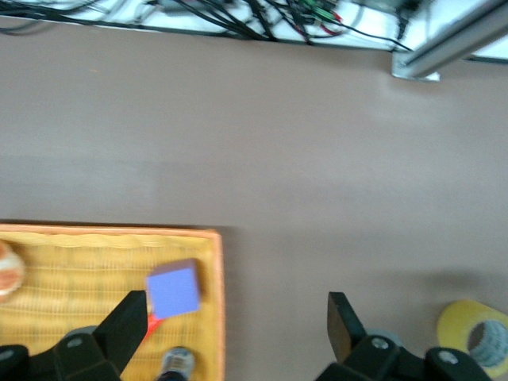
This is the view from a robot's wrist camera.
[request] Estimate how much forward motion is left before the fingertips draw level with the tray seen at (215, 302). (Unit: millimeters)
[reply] 258 millimeters in the pointing direction.
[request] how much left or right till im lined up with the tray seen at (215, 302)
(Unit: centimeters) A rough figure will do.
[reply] For the tray seen at (215, 302): 5 centimeters left.
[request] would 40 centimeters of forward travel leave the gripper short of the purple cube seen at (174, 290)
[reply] no
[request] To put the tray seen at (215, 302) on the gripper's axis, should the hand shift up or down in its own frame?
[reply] In the gripper's own frame, the vertical direction toward the tray seen at (215, 302) is down.
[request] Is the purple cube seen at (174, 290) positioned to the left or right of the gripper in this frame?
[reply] My answer: left.
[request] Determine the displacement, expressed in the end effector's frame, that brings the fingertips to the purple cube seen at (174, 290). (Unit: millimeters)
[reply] It's 102 millimeters left, 90 millimeters down and 244 millimeters forward.
